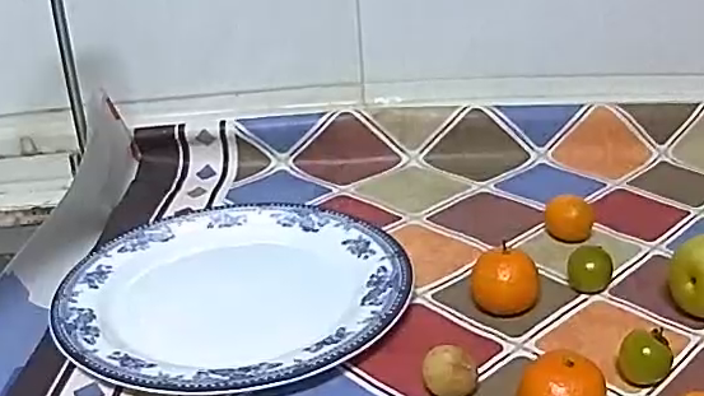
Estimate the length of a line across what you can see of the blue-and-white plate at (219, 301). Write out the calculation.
Physical size ≈ 21.7 cm
Edges: (50, 328), (410, 271)
Apparent size = √((410 − 50)² + (328 − 271)²) = 364 px
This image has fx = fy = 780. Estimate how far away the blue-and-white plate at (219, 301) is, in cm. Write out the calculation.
Depth = focal length × physical size ÷ apparent size = 780 × 21.7 ÷ 364 = 46.5 cm
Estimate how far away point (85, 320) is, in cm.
45.5
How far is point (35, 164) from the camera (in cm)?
69.3
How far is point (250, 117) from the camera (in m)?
0.659
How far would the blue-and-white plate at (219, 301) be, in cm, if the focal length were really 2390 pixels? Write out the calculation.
Depth = focal length × physical size ÷ apparent size = 2390 × 21.7 ÷ 364 = 142.5 cm
